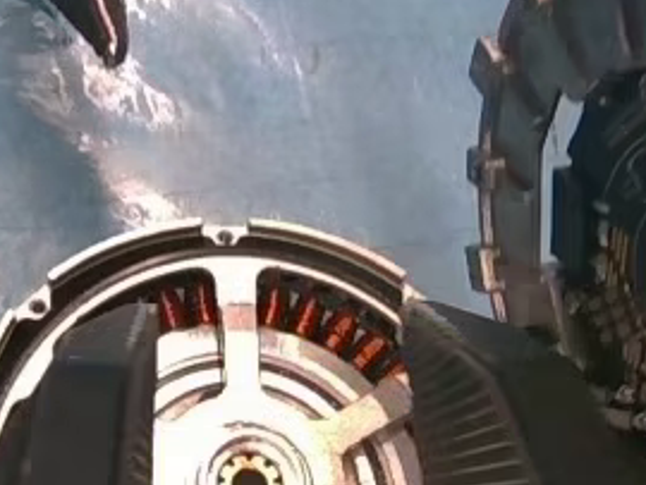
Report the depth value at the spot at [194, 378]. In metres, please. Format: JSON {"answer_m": 0.158}
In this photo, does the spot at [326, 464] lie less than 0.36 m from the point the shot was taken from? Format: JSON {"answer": true}
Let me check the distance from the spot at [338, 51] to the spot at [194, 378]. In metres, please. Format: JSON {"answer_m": 0.106}
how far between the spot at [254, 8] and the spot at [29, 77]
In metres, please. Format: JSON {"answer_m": 0.059}
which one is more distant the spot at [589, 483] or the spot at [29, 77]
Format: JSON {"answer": "spot at [29, 77]"}
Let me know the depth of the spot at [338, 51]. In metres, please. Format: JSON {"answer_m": 0.234}
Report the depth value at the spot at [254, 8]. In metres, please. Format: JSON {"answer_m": 0.235}
